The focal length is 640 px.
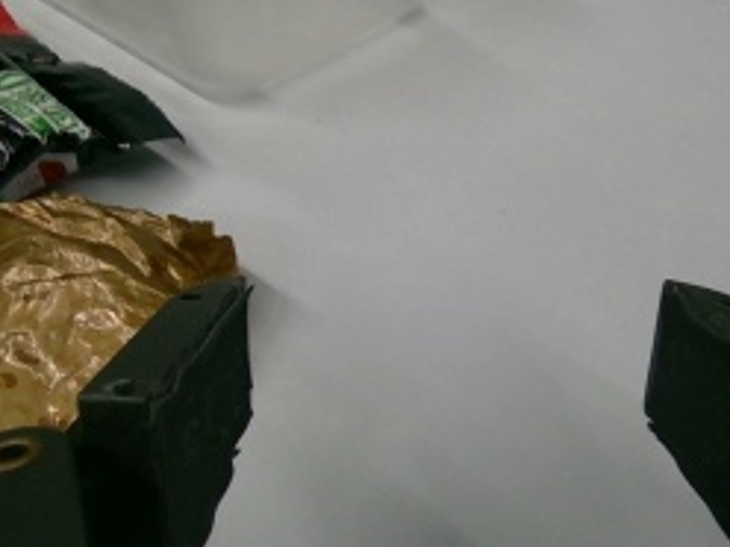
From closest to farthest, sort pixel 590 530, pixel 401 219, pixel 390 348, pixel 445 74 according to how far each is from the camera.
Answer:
pixel 590 530
pixel 390 348
pixel 401 219
pixel 445 74

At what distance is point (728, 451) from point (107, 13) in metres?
0.271

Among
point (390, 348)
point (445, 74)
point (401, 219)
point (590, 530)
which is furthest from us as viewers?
point (445, 74)

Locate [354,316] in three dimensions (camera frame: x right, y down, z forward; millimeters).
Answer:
(-3, 12, 179)

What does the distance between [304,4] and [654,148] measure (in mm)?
141

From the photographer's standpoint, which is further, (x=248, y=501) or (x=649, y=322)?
(x=649, y=322)

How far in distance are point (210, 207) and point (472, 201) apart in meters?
0.086

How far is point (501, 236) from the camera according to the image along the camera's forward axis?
200 millimetres

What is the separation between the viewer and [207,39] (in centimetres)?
22.8

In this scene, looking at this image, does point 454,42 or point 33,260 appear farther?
point 454,42

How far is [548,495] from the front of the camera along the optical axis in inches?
5.64

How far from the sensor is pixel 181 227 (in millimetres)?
179

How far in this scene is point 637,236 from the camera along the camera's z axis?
20.0cm

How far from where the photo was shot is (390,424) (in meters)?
0.156

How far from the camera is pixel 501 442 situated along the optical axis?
15.2cm

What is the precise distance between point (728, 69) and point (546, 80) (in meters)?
0.084

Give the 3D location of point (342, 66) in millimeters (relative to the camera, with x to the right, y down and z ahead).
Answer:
(-9, -88, 271)

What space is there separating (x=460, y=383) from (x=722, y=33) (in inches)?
9.47

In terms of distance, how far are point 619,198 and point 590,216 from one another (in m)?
0.015

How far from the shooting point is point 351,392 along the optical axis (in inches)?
6.41

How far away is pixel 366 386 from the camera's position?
0.164 metres

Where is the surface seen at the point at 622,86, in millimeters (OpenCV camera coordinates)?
(107, -78, 262)

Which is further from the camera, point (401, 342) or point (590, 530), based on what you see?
point (401, 342)
